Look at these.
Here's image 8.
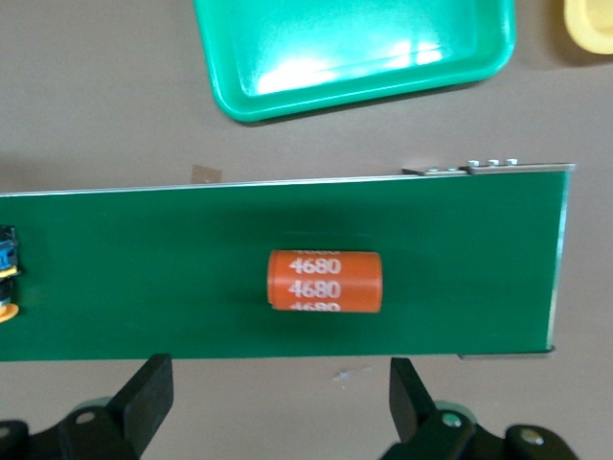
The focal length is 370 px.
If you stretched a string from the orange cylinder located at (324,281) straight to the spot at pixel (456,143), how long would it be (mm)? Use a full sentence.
The distance separating the orange cylinder located at (324,281) and the spot at pixel (456,143) is roughly 186 mm.

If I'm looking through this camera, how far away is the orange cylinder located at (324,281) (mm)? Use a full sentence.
Looking through the camera, the orange cylinder located at (324,281) is about 265 mm away.

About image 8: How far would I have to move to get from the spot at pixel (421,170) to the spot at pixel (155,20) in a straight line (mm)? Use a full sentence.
Taking depth into account, the spot at pixel (421,170) and the spot at pixel (155,20) are 275 mm apart.

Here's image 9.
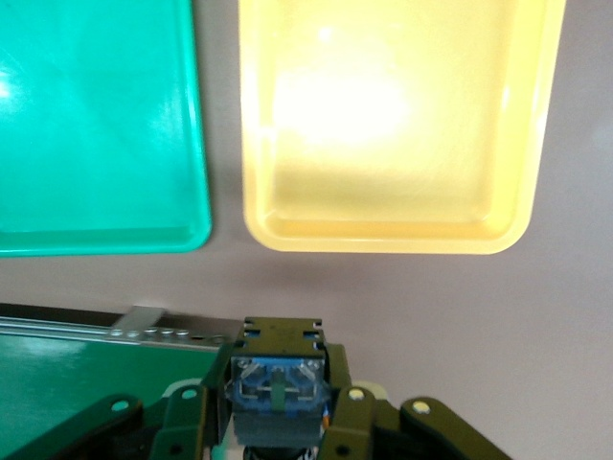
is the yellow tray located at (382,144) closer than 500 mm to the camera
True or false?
true

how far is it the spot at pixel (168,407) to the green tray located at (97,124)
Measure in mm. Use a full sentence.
The vector from the spot at pixel (168,407) to the green tray located at (97,124) has a length of 328 mm.

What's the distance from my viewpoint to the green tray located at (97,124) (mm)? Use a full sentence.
The green tray located at (97,124) appears at a camera distance of 351 mm.

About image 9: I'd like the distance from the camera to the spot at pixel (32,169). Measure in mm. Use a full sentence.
The camera sees the spot at pixel (32,169) at a depth of 361 mm.

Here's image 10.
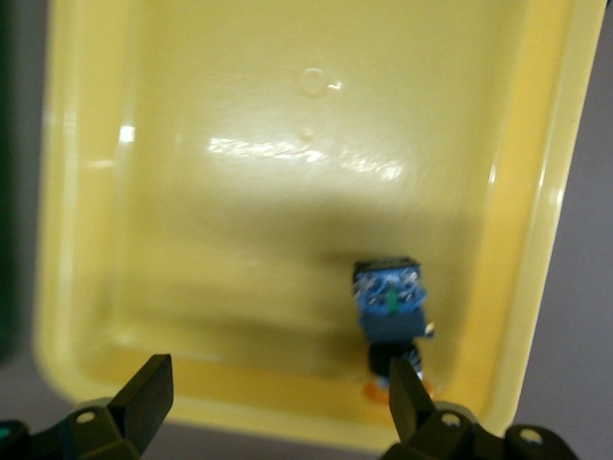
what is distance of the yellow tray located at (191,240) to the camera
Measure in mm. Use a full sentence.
Seen from the camera, the yellow tray located at (191,240) lies at a depth of 225 mm.

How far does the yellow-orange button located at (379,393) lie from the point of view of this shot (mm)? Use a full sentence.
The camera sees the yellow-orange button located at (379,393) at a depth of 212 mm.

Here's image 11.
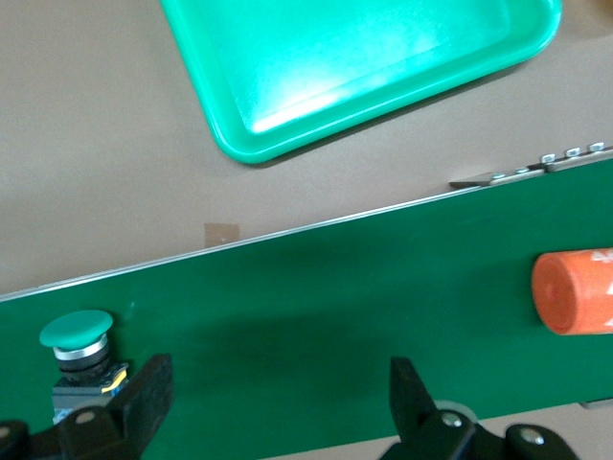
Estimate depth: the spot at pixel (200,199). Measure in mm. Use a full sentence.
The spot at pixel (200,199) appears at a camera distance of 302 mm.

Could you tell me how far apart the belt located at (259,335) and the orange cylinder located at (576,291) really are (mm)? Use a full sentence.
The belt located at (259,335) and the orange cylinder located at (576,291) sit about 183 mm from each other.

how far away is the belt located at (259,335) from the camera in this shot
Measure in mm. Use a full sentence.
The z-distance from the camera to the belt located at (259,335) is 241 mm.

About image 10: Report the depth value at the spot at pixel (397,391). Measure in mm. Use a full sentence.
The spot at pixel (397,391) lies at roughly 136 mm from the camera.

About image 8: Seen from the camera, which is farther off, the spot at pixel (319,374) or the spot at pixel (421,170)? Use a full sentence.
Seen from the camera, of the spot at pixel (319,374) and the spot at pixel (421,170) the further one is the spot at pixel (319,374).

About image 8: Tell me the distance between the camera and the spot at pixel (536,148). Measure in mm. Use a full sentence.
The z-distance from the camera to the spot at pixel (536,148) is 337 mm.

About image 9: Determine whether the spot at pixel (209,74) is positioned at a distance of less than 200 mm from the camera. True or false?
false

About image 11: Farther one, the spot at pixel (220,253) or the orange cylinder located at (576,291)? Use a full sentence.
Between the spot at pixel (220,253) and the orange cylinder located at (576,291), the one lying at greater depth is the spot at pixel (220,253).

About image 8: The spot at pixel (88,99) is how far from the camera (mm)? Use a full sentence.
The distance from the camera to the spot at pixel (88,99) is 347 mm.

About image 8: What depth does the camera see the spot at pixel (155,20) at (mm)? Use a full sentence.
The camera sees the spot at pixel (155,20) at a depth of 328 mm.

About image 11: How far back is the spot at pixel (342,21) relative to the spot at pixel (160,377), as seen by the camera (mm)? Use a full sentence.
From the camera, the spot at pixel (342,21) is more distant than the spot at pixel (160,377) by 138 mm.

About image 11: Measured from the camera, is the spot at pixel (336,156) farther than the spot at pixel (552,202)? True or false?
true

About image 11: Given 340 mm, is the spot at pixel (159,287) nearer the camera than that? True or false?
true

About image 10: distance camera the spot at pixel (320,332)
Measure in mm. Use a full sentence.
The distance between the lens and the spot at pixel (320,332) is 230 mm.

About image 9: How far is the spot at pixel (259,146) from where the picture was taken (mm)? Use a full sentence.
From the lens, the spot at pixel (259,146) is about 340 mm away.

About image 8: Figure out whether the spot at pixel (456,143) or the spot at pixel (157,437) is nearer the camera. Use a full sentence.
From the camera's viewpoint, the closer of the spot at pixel (157,437) and the spot at pixel (456,143) is the spot at pixel (456,143).

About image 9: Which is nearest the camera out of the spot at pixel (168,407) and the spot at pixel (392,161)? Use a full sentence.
Checking the spot at pixel (168,407) against the spot at pixel (392,161), the one with less depth is the spot at pixel (168,407).

